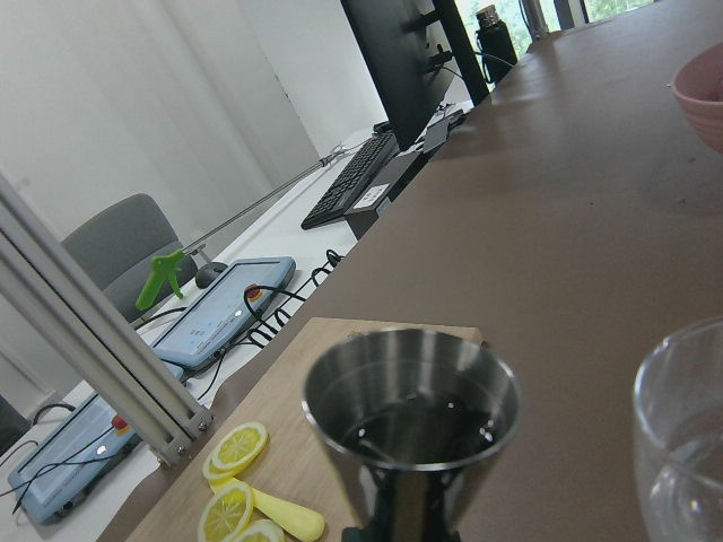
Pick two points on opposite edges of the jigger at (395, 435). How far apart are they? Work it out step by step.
Physical size ~ 5.0 cm
Opposite edges: (318, 435), (513, 435)
Apparent size = 513 - 318 = 195 px
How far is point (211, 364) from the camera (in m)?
0.920
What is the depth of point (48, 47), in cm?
219.2
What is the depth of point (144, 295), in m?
1.223
